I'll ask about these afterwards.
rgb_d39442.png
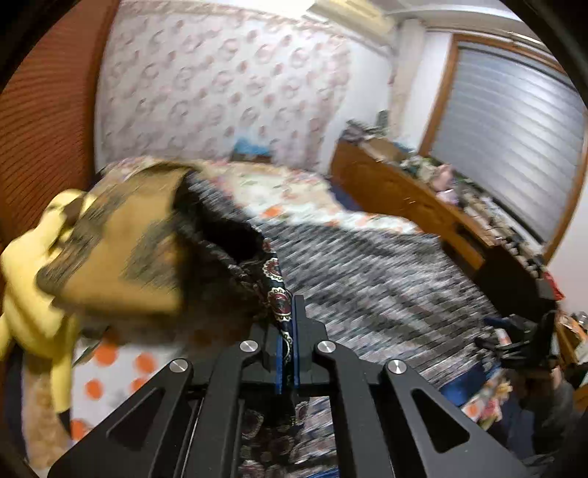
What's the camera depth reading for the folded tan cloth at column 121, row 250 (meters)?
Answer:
~0.18 m
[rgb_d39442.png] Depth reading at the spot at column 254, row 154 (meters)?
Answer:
~1.82 m
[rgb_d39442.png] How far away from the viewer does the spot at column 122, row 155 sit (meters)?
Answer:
~1.53 m
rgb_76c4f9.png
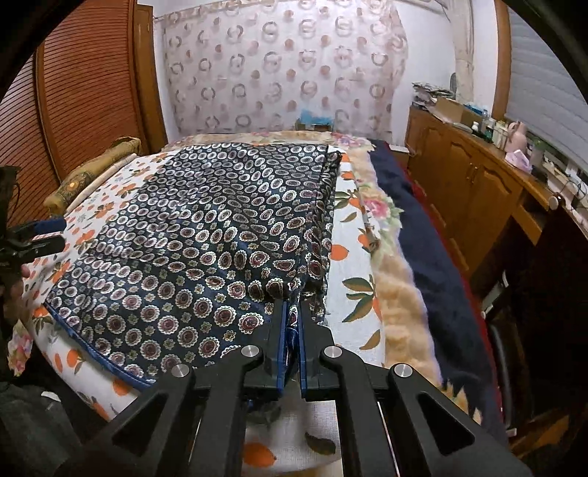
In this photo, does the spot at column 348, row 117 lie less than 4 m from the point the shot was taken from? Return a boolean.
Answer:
true
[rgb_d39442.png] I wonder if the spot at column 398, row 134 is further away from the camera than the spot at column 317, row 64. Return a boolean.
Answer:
true
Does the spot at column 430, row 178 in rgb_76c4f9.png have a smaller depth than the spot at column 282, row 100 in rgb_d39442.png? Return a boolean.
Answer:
true
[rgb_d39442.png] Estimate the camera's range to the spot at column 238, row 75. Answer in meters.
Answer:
~1.51 m
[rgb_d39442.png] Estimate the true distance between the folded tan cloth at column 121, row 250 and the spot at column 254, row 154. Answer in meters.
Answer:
~1.81 m
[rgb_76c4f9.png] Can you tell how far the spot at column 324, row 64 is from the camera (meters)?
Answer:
~1.49 m
